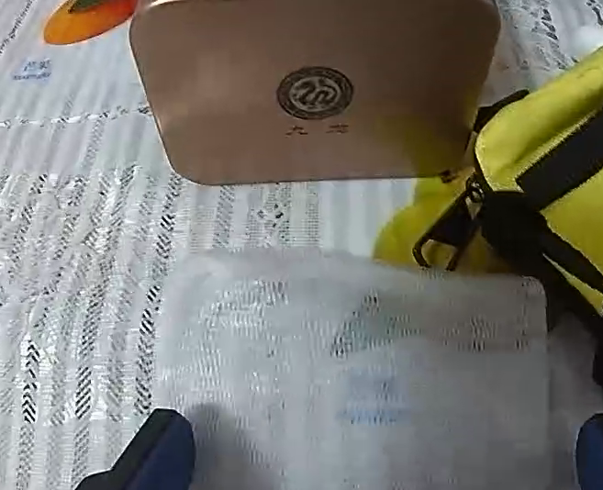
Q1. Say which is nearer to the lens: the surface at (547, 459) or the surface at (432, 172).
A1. surface at (547, 459)

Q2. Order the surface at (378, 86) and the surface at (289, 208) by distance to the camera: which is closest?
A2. surface at (378, 86)

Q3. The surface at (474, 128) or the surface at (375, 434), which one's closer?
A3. surface at (375, 434)

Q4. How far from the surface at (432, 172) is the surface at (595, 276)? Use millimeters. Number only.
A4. 54

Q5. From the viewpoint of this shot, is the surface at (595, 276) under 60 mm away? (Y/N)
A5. N

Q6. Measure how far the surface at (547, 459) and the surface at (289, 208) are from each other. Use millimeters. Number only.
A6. 91

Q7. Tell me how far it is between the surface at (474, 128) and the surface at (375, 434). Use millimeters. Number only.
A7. 81

